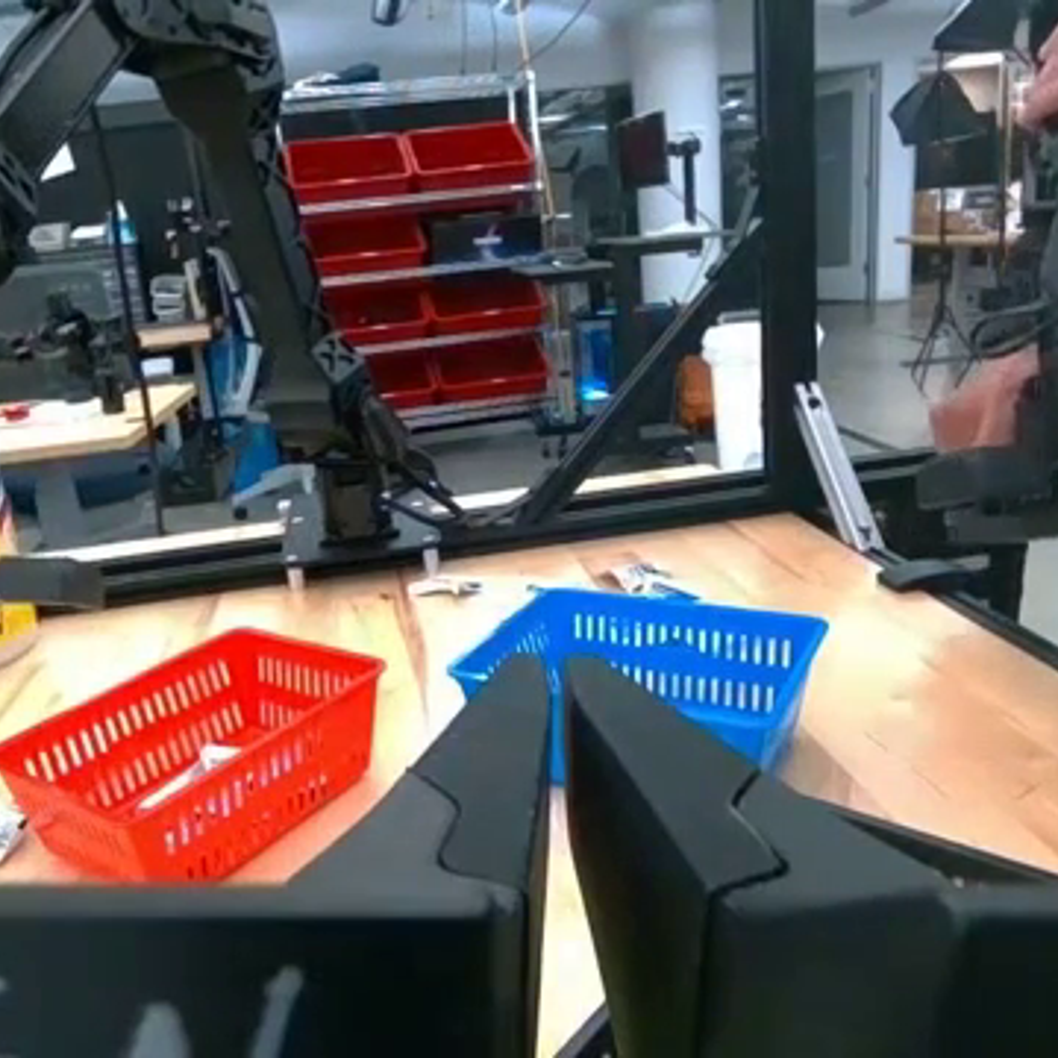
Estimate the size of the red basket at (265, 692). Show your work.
Physical size ≈ 15.7 cm
Opposite edges: (45, 843), (376, 677)
Apparent size = sqrt((376 - 45)^2 + (843 - 677)^2) = 370 px
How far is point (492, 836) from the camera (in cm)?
6.4
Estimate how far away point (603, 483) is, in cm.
86.2
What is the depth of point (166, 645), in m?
0.676
